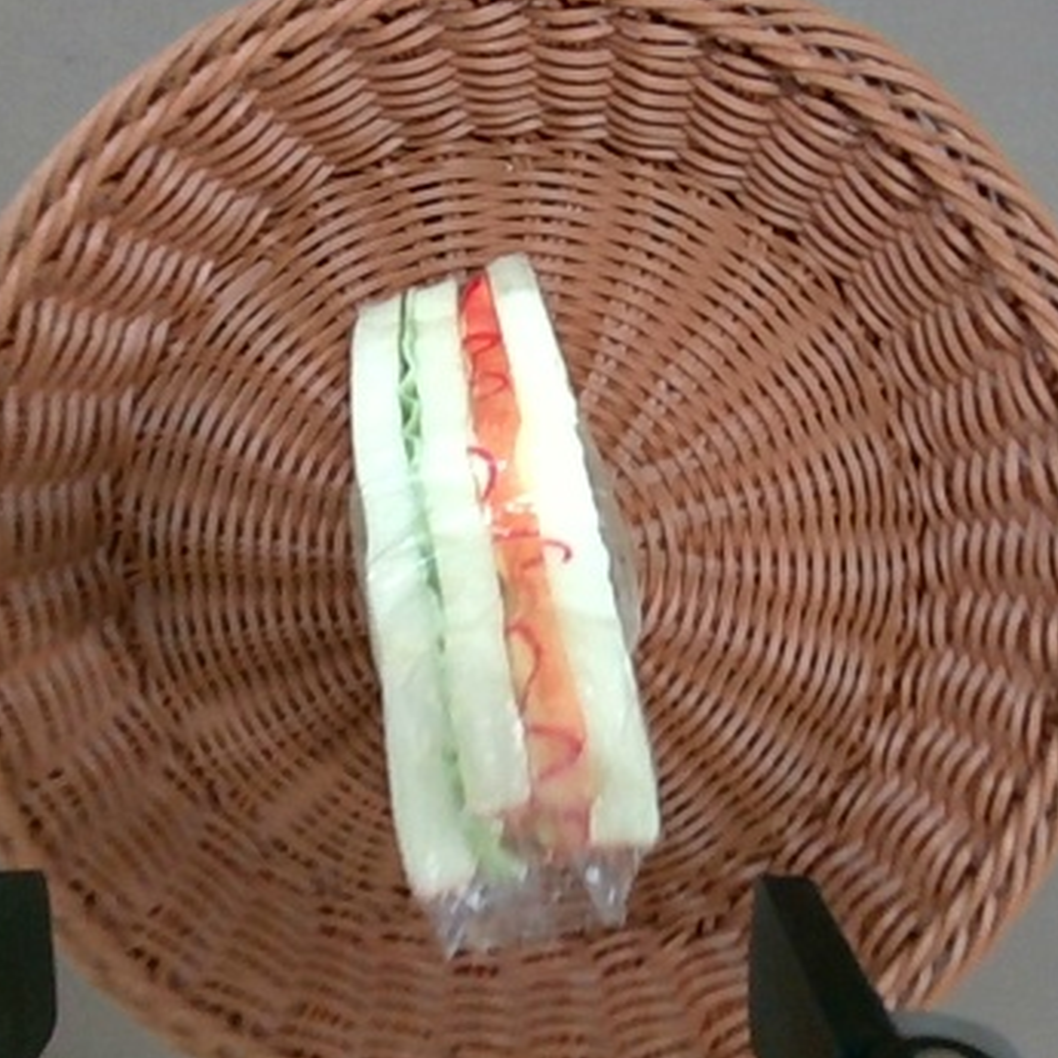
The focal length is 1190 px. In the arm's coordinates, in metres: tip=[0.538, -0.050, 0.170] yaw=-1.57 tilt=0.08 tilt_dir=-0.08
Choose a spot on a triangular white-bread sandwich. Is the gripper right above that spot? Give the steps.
Triangular white-bread sandwich: pixel (498, 590)
Where the gripper would land: (429, 776)
Offset right in the image ≈ 0.013 m
Offset up in the image ≈ 0.030 m
Image right, in the arm's axes = (cos(yaw), sin(yaw)) = (cos(-1.57), sin(-1.57)) = (0.001, -1.000)
Image up, in the arm's axes = (-sin(yaw), cos(yaw)) = (1.000, 0.001)
Move = offset right · image right + offset up · image up = 0.013 · (0.001, -1.000) + 0.030 · (1.000, 0.001) = (0.030, -0.013) m
Target = tip + move = (0.538, -0.050) + (0.030, -0.013) = (0.568, -0.063) m
Length of the move = √(0.030² + (-0.013)²) = 0.033 m
Lined up (within 0.02 m)? 0.033 ≥ 0.02, so no
